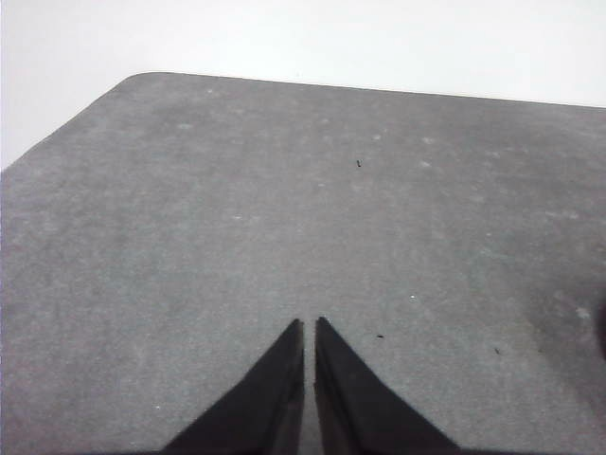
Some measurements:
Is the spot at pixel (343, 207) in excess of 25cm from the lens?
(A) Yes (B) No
A
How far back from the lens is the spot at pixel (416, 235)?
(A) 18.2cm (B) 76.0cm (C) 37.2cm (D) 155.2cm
C
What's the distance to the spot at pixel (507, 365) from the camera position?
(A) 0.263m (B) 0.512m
A
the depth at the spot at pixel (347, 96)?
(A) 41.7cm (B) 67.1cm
B
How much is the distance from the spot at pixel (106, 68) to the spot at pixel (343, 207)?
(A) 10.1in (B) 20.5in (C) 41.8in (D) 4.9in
B
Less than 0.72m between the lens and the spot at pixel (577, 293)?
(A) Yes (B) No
A
